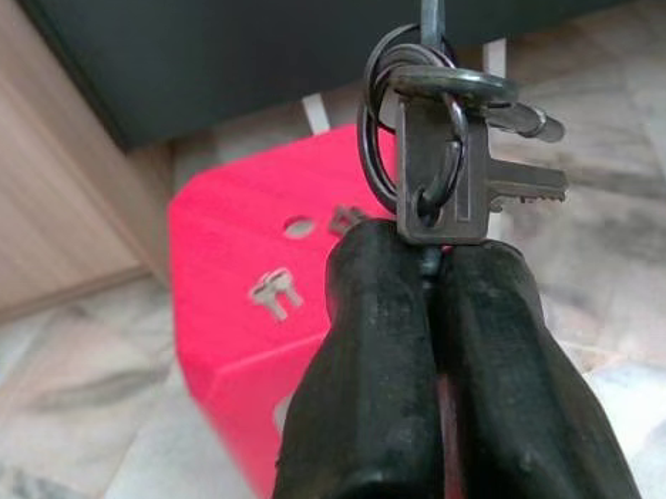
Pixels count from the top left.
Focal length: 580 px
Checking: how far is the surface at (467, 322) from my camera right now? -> About 6.9cm.
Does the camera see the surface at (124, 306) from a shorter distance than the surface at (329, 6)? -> No.
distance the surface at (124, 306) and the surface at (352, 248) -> About 111.7cm.
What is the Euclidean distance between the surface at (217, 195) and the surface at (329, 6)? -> About 49.6cm.
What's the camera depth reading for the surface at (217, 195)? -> About 60.7cm.
